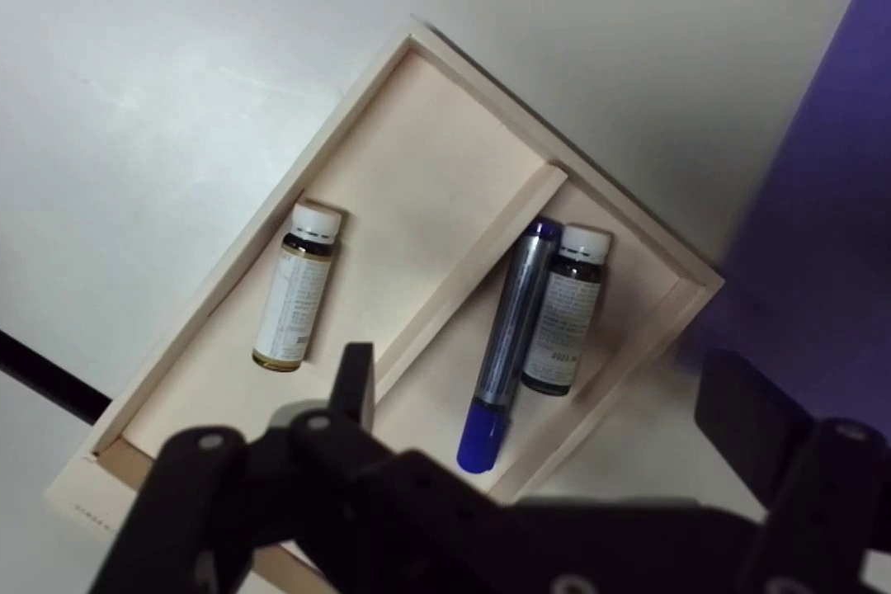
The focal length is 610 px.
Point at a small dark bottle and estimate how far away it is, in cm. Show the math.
Pixel: (575, 273)
Endpoints: (544, 393), (589, 228)
Size in pixels = sqrt((589 - 544)^2 + (393 - 228)^2) = 171 px
Physical size ≈ 7.9 cm
Depth = focal length * physical size / size in pixels = 610 * 7.9 / 171 = 28.2 cm
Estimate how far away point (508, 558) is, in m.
0.074
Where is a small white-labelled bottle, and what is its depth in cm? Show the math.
Pixel: (308, 246)
Endpoints: (273, 370), (319, 206)
Size in pixels = sqrt((319 - 273)^2 + (370 - 206)^2) = 170 px
Physical size ≈ 7.9 cm
Depth = focal length * physical size / size in pixels = 610 * 7.9 / 170 = 28.3 cm
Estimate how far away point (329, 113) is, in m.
0.280
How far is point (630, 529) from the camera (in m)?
0.091
